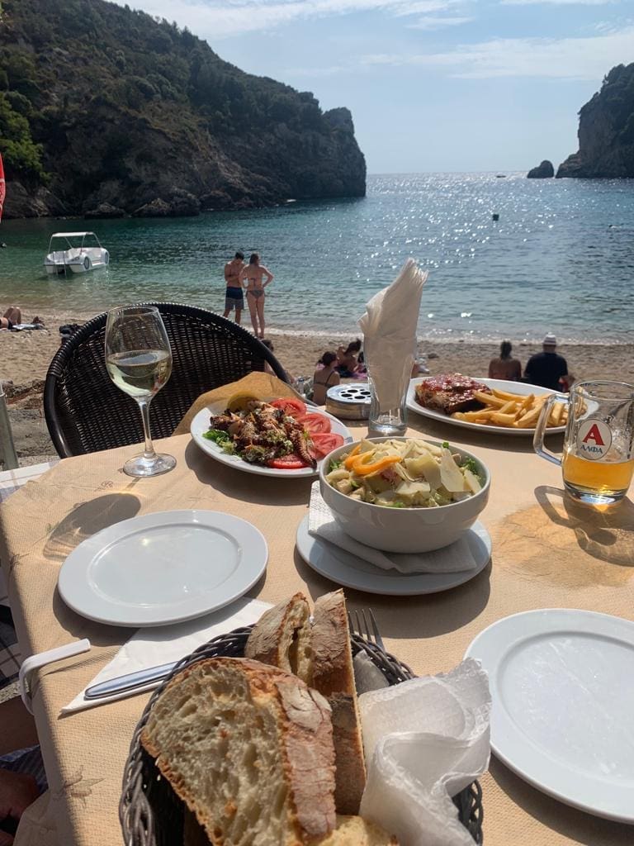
Input: Jaw opening for the wine glass (mm)? Format: JSON
Output: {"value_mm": 71}
Input: Before I go further, how long is the white dinner plate at x=163, y=567 (mm)? Format: JSON
Output: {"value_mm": 196}
Input: Tell me the actual length of the wine glass. (Unit: mm) Format: JSON
Output: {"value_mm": 197}
